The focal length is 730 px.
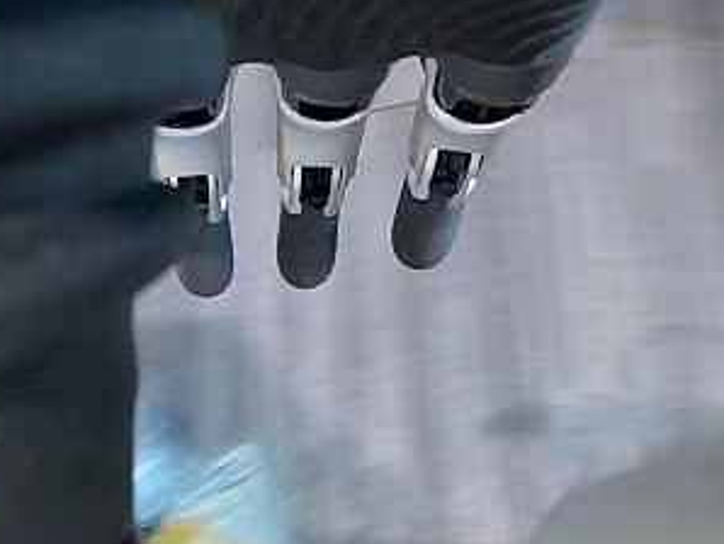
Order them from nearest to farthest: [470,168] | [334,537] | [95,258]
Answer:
1. [95,258]
2. [470,168]
3. [334,537]

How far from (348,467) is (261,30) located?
536 mm

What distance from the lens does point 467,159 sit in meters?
0.14

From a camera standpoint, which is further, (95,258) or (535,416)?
(535,416)

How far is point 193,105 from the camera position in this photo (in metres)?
0.06

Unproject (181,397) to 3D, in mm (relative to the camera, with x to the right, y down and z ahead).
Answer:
(-160, 111, 629)

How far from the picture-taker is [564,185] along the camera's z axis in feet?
2.09

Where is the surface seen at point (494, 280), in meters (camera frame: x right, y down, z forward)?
(0.105, 0.008, 0.619)

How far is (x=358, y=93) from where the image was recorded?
0.12 metres

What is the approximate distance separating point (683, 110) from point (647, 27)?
0.09m

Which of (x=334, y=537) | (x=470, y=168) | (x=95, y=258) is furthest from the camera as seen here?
(x=334, y=537)

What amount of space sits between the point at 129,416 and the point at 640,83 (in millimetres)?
668

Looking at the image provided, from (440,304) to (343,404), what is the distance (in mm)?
115

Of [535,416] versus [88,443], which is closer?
[88,443]

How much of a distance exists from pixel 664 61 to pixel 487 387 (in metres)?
0.31

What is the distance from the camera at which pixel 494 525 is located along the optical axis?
549 millimetres

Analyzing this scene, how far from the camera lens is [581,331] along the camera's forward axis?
59.2 cm

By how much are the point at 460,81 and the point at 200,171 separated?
0.166 ft

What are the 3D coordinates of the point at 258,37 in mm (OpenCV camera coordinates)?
(-11, -25, 79)

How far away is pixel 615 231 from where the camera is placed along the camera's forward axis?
0.62 m

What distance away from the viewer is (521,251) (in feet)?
2.04

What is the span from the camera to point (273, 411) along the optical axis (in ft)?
2.00
